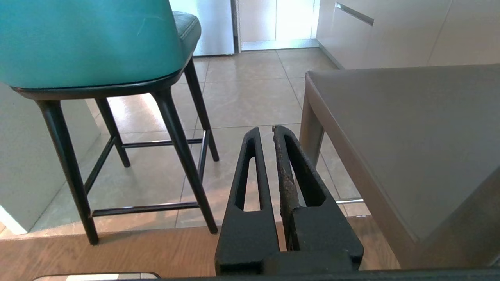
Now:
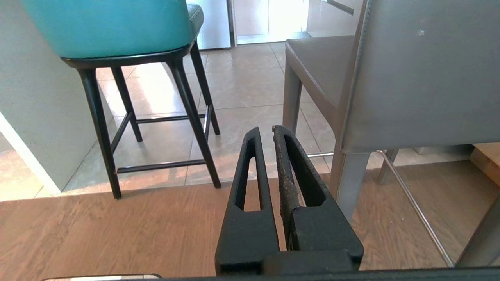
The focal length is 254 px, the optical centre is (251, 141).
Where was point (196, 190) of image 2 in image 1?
[188, 235]
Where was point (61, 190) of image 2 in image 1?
[28, 230]
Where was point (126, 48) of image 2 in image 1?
[93, 78]
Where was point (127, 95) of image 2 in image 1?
[112, 119]
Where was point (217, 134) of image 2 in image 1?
[215, 160]
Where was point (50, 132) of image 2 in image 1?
[16, 161]
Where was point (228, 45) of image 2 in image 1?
[231, 51]
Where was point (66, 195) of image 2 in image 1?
[34, 236]
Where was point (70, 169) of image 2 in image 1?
[42, 202]
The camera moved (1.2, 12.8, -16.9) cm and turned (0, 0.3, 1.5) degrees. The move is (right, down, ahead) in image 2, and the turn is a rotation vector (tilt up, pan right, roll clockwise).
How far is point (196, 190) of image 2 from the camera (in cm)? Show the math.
In image 1: (188, 235)
Lens distortion: small
Without the rotation = (188, 235) rotated by (0, -0.3, -1.5) degrees = (189, 237)
Disparity in y = 237 - 190 = 47 px
Pixels from centre = 237 - 141 = 96 px
Depth = (focal length * move down - pixels from centre * move ahead) / disparity = (254 * 12.8 - 96 * (-16.9)) / 47 = (3251.2 - (-1622.4)) / 47 = 4873.6 / 47 = 103.7 cm
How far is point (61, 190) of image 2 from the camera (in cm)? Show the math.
In image 1: (28, 230)
Lens distortion: small
Without the rotation = (28, 230) rotated by (0, -0.3, -1.5) degrees = (28, 236)
Disparity in y = 236 - 190 = 46 px
Pixels from centre = 236 - 141 = 95 px
Depth = (focal length * move down - pixels from centre * move ahead) / disparity = (254 * 12.8 - 95 * (-16.9)) / 46 = (3251.2 - (-1605.5)) / 46 = 4856.7 / 46 = 105.6 cm
